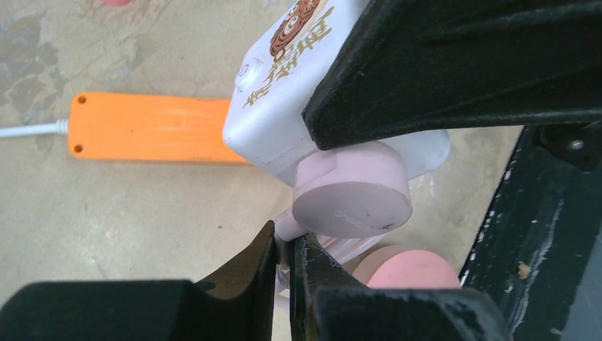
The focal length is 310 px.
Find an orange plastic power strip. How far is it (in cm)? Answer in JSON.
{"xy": [126, 127], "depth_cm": 22.4}
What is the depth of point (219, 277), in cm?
8.3
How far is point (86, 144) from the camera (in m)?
0.218
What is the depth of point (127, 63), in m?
0.259
